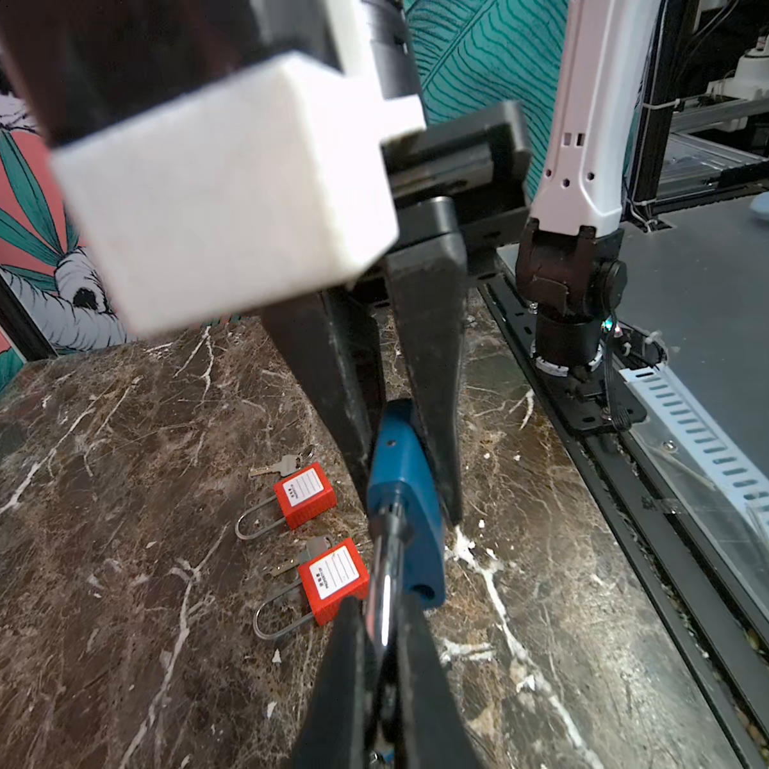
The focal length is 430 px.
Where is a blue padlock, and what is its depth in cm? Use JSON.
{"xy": [400, 479], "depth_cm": 10.8}
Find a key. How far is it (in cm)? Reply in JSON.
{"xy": [319, 543], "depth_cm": 35.8}
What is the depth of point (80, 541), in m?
0.40
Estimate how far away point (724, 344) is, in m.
0.45
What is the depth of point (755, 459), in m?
0.35
